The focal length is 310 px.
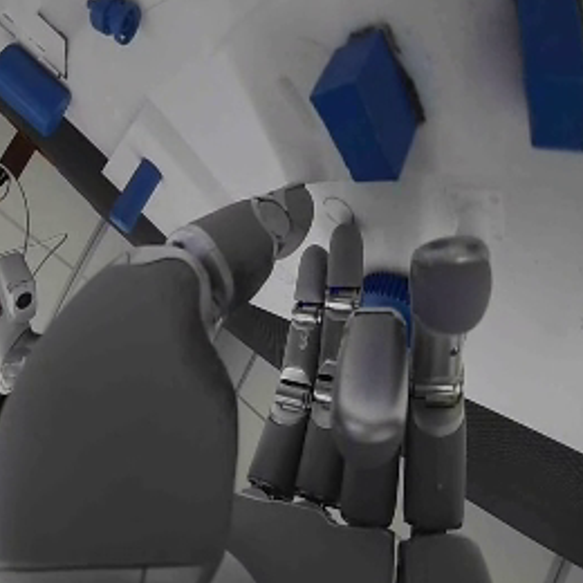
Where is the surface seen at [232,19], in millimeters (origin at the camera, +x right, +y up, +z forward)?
(-15, 68, 80)

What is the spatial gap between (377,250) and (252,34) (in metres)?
0.091

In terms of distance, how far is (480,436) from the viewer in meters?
0.250

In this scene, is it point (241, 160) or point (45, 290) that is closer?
point (241, 160)

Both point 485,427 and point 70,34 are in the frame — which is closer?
point 70,34

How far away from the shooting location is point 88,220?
4.187ft

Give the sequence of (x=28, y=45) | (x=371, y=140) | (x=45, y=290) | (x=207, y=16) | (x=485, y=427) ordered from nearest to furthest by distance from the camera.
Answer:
(x=371, y=140), (x=207, y=16), (x=28, y=45), (x=485, y=427), (x=45, y=290)

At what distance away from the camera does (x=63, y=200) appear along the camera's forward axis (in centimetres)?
113.4

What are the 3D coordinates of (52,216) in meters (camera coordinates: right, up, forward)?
(-1.076, 0.304, 1.107)

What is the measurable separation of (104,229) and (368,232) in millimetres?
1616

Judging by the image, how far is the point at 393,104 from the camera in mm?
63

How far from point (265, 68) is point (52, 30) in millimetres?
93

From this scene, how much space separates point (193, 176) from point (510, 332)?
6.67 inches

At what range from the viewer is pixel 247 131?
120 millimetres

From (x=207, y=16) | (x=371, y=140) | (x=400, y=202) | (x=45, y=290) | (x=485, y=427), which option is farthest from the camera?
(x=45, y=290)

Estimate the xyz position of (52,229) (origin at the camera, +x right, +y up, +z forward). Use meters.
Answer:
(-1.090, 0.256, 1.124)

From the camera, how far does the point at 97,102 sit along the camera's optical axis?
164mm

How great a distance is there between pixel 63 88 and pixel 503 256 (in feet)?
0.873

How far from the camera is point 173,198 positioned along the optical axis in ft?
0.647

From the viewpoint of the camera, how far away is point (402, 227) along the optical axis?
0.117m

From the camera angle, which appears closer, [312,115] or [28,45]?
[312,115]

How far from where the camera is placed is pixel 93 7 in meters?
0.080
